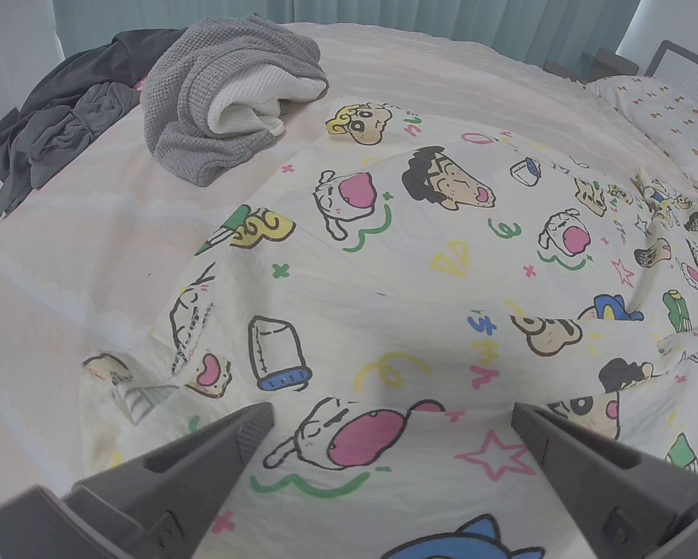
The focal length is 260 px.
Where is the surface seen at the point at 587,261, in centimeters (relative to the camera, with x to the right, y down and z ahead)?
(14.8, -1.2, 11.7)

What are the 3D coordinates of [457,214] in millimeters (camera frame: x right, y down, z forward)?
(60, -37, 131)

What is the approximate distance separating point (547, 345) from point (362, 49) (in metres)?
0.561

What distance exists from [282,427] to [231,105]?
0.192 meters

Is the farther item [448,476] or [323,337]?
[323,337]

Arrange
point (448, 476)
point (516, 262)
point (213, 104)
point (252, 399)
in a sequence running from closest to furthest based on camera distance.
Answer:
point (448, 476), point (252, 399), point (516, 262), point (213, 104)

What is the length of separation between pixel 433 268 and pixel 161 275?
0.452ft

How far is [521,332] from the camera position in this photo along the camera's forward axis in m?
0.086

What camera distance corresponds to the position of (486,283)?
110 millimetres

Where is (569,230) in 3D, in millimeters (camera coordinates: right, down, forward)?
(144, -34, 130)

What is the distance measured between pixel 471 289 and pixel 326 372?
73 millimetres

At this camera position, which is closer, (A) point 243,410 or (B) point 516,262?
(A) point 243,410

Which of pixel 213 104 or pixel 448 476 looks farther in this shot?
pixel 213 104

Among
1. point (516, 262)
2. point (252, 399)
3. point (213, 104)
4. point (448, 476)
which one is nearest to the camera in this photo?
point (448, 476)

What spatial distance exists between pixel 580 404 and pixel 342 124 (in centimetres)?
20.7

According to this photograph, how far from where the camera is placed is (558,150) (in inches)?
8.13

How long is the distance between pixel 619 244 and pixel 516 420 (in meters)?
0.179

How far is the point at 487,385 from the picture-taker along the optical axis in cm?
7.6

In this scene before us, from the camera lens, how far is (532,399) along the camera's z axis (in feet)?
0.233

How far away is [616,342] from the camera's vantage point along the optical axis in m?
0.076

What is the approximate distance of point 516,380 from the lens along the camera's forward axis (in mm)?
74

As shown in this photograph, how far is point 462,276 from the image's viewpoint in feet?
0.367

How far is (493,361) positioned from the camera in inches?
3.16
